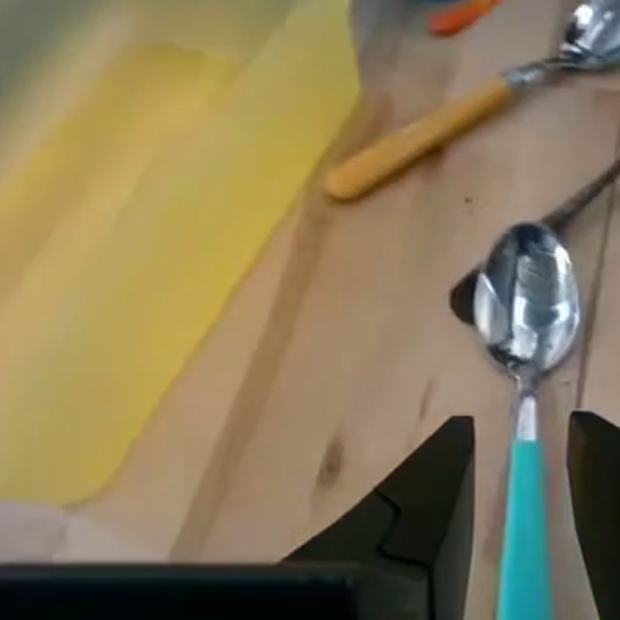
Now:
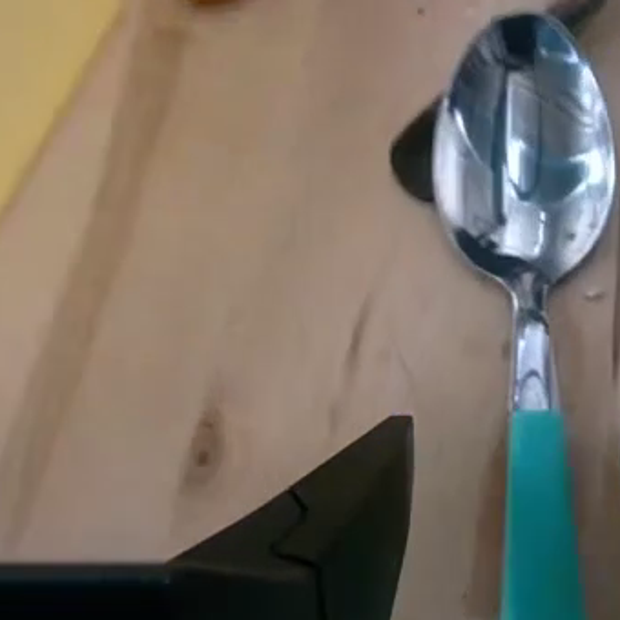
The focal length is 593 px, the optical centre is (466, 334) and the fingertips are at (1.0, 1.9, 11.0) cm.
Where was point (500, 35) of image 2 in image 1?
[515, 238]
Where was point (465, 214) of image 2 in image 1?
[492, 332]
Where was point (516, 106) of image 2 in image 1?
[522, 277]
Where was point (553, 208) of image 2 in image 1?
[541, 331]
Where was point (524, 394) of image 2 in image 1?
[521, 432]
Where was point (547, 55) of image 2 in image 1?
[540, 253]
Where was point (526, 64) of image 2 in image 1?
[528, 256]
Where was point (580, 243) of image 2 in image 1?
[557, 352]
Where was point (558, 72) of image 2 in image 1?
[546, 261]
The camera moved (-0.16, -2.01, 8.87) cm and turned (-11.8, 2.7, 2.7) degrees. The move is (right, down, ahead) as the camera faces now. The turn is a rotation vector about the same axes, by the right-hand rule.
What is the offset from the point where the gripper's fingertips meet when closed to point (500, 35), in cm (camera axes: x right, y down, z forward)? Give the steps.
Match in image 1: (515, 238)
Lens distortion: small
Corrected for the turn = (515, 238) rotated by (11.8, -2.7, -2.7) degrees = (481, 105)
Shift in y = 105 - 35 = 70 px
Pixels from centre = 105 - 334 = -229 px
Depth = (focal length * move down - pixels from centre * move ahead) / shift = (593 * (-2.01) - (-229) * 8.87) / 70 = (-1191.93 - (-2031.23)) / 70 = 839.3 / 70 = 12.0 cm
Right of the camera = (x - centre x) * depth / focal length = (500 - 466) * 12.0 / 593 = 0.7 cm
Down from the camera = (y - centre y) * depth / focal length = (35 - 334) * 12.0 / 593 = -6.1 cm
Offset = (right, down, depth) - fingertips = (0.7, -6.1, 12.0) - (1.0, 1.9, 11.0) = (-0.3, -8.0, 1.0) cm
Would closing now pinch that exact spot? no
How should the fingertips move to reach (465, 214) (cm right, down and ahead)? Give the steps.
Match in image 1: (492, 332)
Lens distortion: small
Corrected for the turn = (492, 332) rotated by (11.8, -2.7, -2.7) degrees = (461, 208)
Shift in y = 208 - 214 = -6 px, too small to triangulate
Depth: about 12.2 cm
Right of the camera = (x - centre x) * depth / focal length = (465 - 466) * 12.2 / 593 = 0.0 cm
Down from the camera = (y - centre y) * depth / focal length = (214 - 334) * 12.2 / 593 = -2.5 cm
Offset = (right, down, depth) - fingertips = (0.0, -2.5, 12.2) - (1.0, 1.9, 11.0) = (-1.0, -4.4, 1.2) cm
Would closing now pinch that exact spot? no
